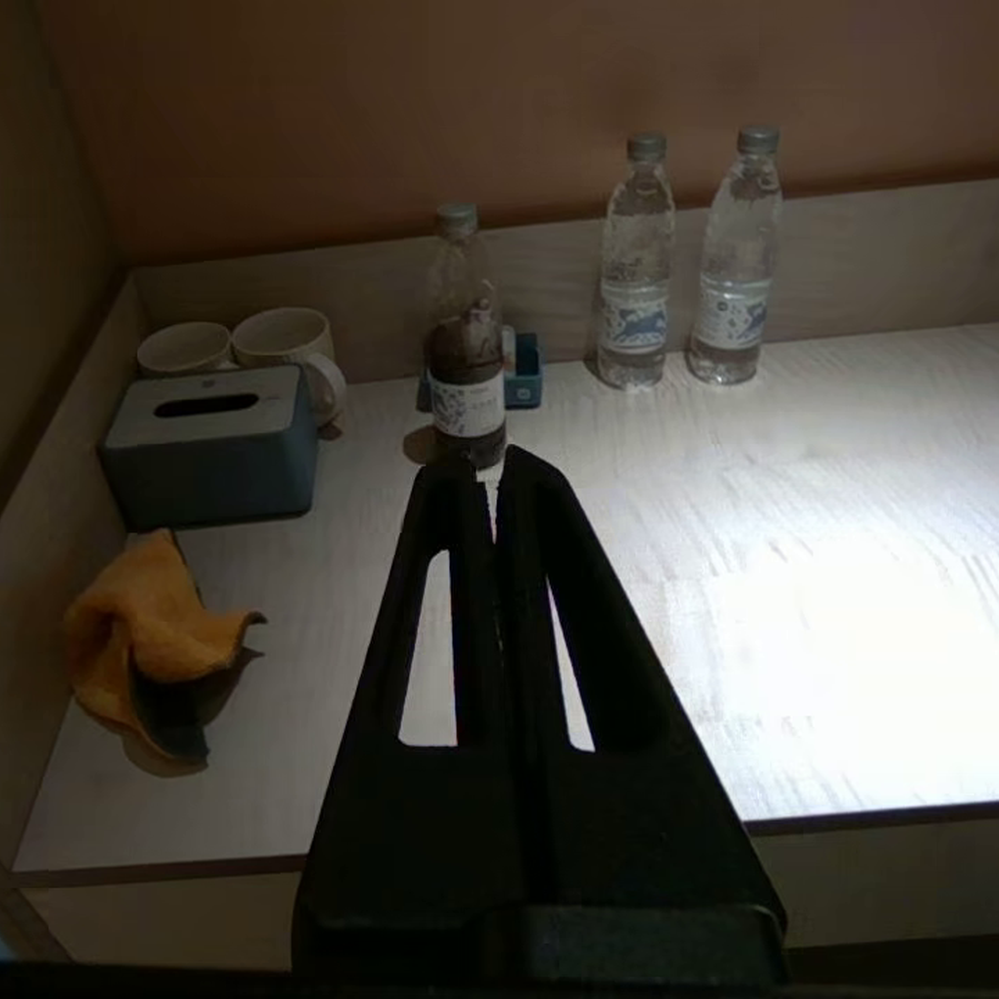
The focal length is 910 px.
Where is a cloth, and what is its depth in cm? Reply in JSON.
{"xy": [142, 629], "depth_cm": 58.1}
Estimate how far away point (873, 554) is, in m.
0.677
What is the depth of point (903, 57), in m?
0.769
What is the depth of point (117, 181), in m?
0.811
